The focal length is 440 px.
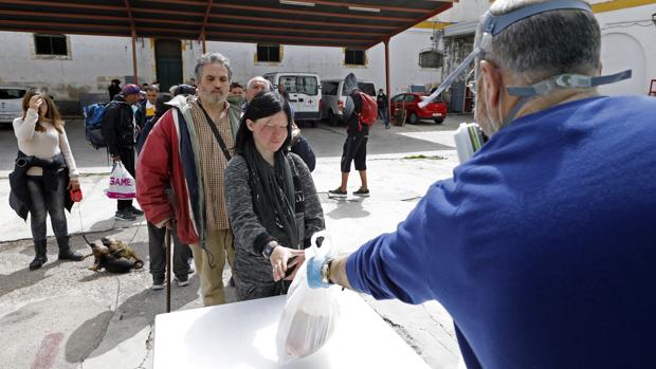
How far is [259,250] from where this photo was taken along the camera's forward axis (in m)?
1.79

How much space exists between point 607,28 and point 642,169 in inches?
792

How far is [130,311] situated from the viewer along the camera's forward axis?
3.36m

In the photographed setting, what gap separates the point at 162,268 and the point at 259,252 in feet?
7.45

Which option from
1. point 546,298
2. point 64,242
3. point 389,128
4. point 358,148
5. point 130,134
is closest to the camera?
point 546,298

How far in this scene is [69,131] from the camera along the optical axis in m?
13.3

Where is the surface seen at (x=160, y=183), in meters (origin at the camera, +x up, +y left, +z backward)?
(0.01, 1.00, -2.61)

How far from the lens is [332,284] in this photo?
137cm

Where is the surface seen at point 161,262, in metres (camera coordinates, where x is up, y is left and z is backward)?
(-0.66, 1.41, -3.72)

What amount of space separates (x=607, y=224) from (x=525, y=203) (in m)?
0.11

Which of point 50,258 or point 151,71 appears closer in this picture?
point 50,258

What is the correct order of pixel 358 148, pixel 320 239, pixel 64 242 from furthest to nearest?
pixel 358 148, pixel 64 242, pixel 320 239

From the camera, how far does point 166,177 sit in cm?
264

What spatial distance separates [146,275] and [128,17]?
10.8 metres

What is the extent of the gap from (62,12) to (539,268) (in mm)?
14012

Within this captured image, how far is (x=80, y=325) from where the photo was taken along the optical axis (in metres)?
3.13

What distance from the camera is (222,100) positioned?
268cm

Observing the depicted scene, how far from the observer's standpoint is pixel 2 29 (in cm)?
1283

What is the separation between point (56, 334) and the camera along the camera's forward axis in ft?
9.85

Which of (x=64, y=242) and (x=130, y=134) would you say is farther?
(x=130, y=134)

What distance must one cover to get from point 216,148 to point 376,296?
1.74 metres

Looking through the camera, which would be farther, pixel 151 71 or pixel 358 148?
pixel 151 71

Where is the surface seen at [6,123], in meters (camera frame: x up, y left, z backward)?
(1.90, 9.93, -13.58)
